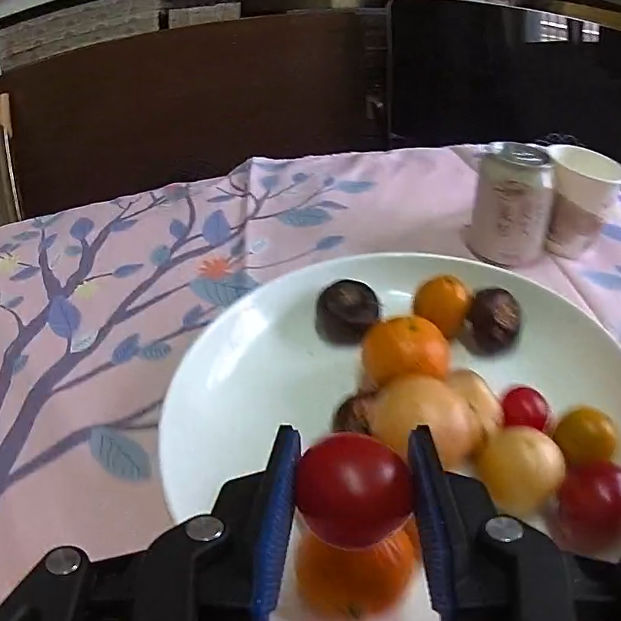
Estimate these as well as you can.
[INFO] the dark fruit seen at (348, 306) width, estimated: 1.5 in.
[INFO] Distance (the red tomato seen at (352, 485), the tan round fruit seen at (522, 468)): 4.5 in.
[INFO] camera-nearest of the dark fruit seen at (348, 306) and the red tomato seen at (352, 485): The red tomato.
